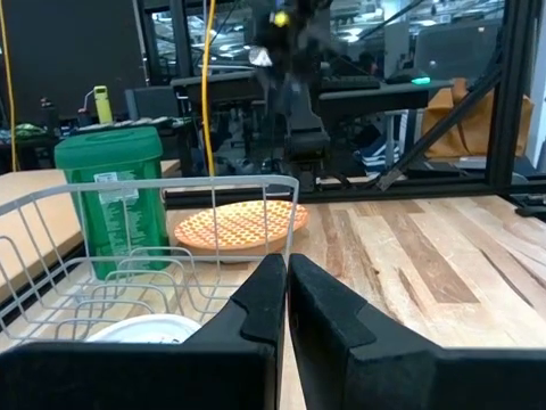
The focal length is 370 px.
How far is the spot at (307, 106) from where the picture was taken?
70 centimetres.
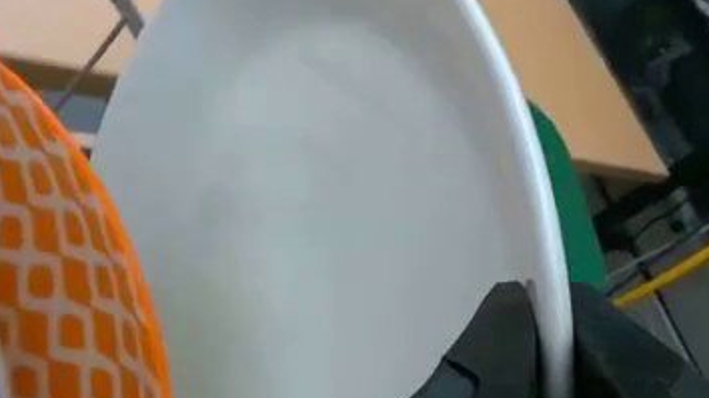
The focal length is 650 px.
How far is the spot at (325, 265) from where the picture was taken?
16 centimetres.
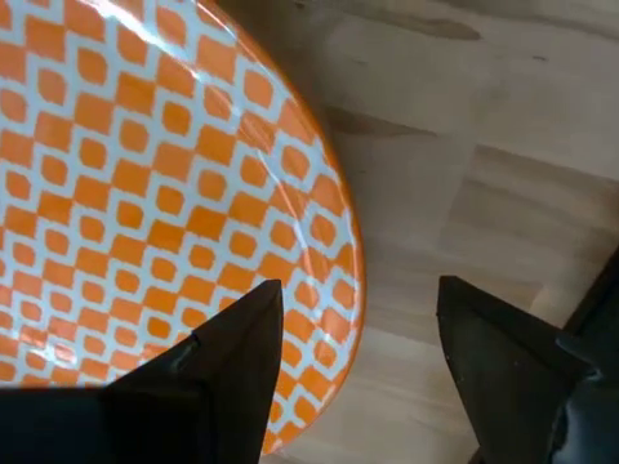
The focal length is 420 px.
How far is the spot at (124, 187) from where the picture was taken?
15 centimetres.
